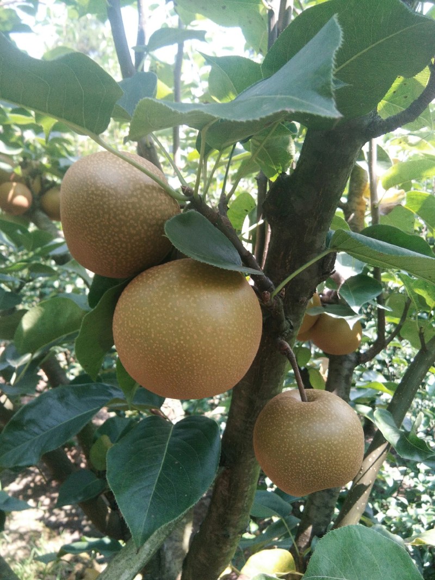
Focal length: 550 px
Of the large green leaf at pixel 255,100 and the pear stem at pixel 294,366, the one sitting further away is the pear stem.
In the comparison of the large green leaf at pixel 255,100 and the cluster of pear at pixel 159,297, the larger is the cluster of pear.
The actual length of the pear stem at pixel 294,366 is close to 5 cm.
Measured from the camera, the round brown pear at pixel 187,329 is 30 cm away.
